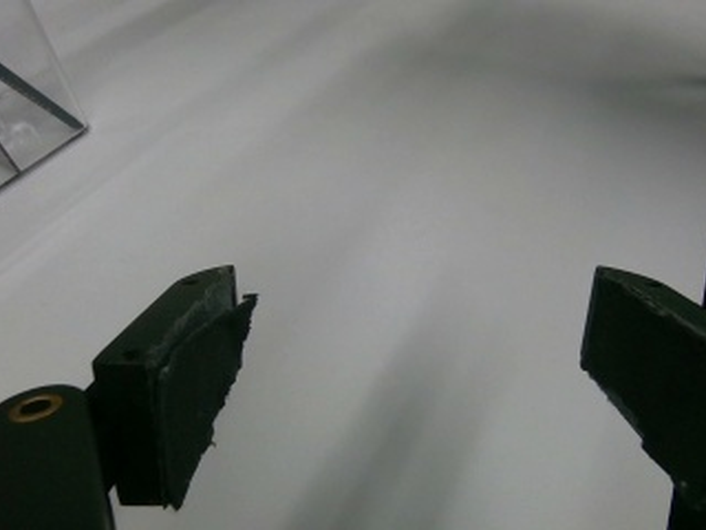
Need to know the nearer one: point column 660, row 314 or point column 9, row 140. Answer: Point column 660, row 314
Is point column 349, row 56 farther from the camera than point column 559, row 182? Reply YES or NO. Answer: YES
I'd like the distance from the camera to point column 415, row 261. Answer in m. No need to be exact. Answer: Around 0.22 m
Distance from point column 9, row 140 to point column 415, row 261 (m)? No need to be exact. Answer: Around 0.19 m
What's the camera's distance to point column 184, row 241 (m)? No need to be exact. Answer: Around 0.22 m
How far off is point column 618, row 241 from whoever took this picture (m)? No need to be exact. Answer: Around 0.23 m
